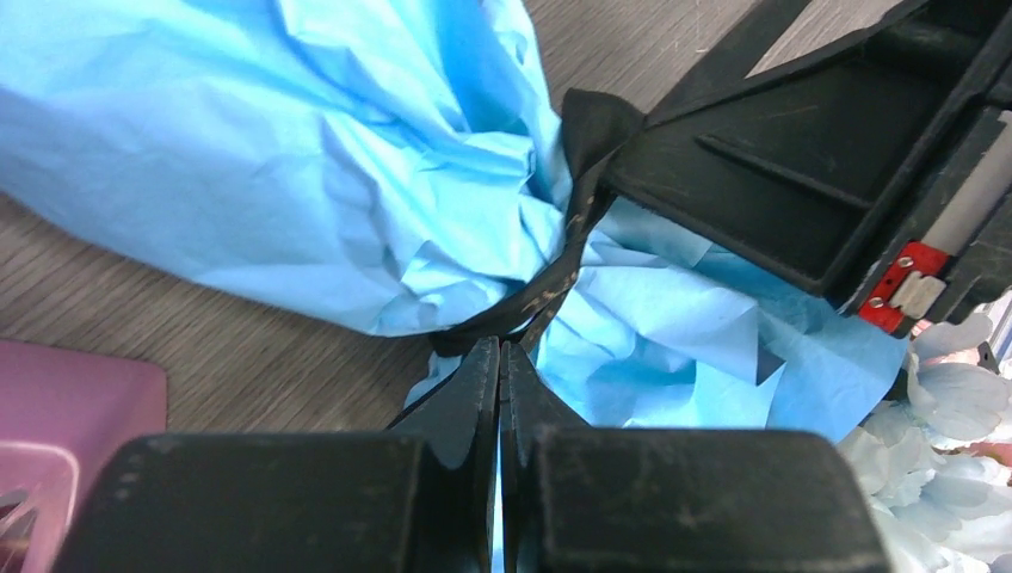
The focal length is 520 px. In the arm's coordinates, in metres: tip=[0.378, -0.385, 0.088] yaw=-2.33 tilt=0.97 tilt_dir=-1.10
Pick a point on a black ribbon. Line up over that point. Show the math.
Black ribbon: pixel (537, 293)
Where the gripper would land: (424, 334)
Error right in the picture ≈ 0.005 m
Error up in the picture ≈ 0.016 m
Picture right, in the arm's axes = (cos(yaw), sin(yaw)) = (cos(-2.33), sin(-2.33)) = (-0.688, -0.725)
Picture up, in the arm's axes = (-sin(yaw), cos(yaw)) = (0.725, -0.688)
Move = error right * picture right + error up * picture up = 0.005 * (-0.688, -0.725) + 0.016 * (0.725, -0.688) = (0.008, -0.015) m
New position = tip + move = (0.378, -0.385) + (0.008, -0.015) = (0.386, -0.400) m
Length of the move = sqrt(0.008^2 + (-0.015)^2) = 0.017 m
Lined up already (within 0.02 m)? 0.017 < 0.02, so yes
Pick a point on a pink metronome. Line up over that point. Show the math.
Pink metronome: pixel (60, 406)
Where the gripper would land: (424, 334)
Error right in the picture ≈ -0.104 m
Error up in the picture ≈ -0.011 m
Picture right, in the arm's axes = (cos(yaw), sin(yaw)) = (cos(-2.33), sin(-2.33)) = (-0.688, -0.725)
Picture up, in the arm's axes = (-sin(yaw), cos(yaw)) = (0.725, -0.688)
Move = error right * picture right + error up * picture up = -0.104 * (-0.688, -0.725) + (-0.011) * (0.725, -0.688) = (0.064, 0.083) m
New position = tip + move = (0.378, -0.385) + (0.064, 0.083) = (0.442, -0.302) m
Length of the move = sqrt(0.064^2 + 0.083^2) = 0.105 m
Lined up already (within 0.02 m)? 0.105 >= 0.02, so no
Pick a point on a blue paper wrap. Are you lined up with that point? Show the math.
Blue paper wrap: pixel (358, 179)
Where the gripper would land: (424, 334)
Error right in the picture ≈ -0.041 m
Error up in the picture ≈ 0.043 m
Picture right, in the arm's axes = (cos(yaw), sin(yaw)) = (cos(-2.33), sin(-2.33)) = (-0.688, -0.725)
Picture up, in the arm's axes = (-sin(yaw), cos(yaw)) = (0.725, -0.688)
Move = error right * picture right + error up * picture up = -0.041 * (-0.688, -0.725) + 0.043 * (0.725, -0.688) = (0.059, 0.000) m
New position = tip + move = (0.378, -0.385) + (0.059, 0.000) = (0.437, -0.385) m
Length of the move = sqrt(0.059^2 + 0.000^2) = 0.059 m
Lined up (within 0.02 m)? 0.059 >= 0.02, so no
